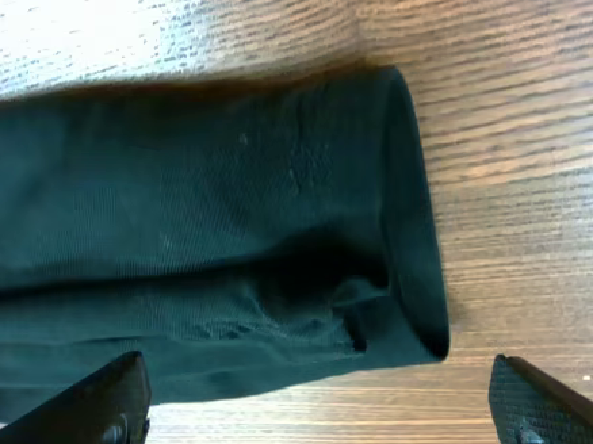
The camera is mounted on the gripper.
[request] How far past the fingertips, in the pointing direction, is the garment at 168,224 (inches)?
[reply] 2.0 inches
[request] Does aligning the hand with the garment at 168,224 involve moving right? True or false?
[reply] false
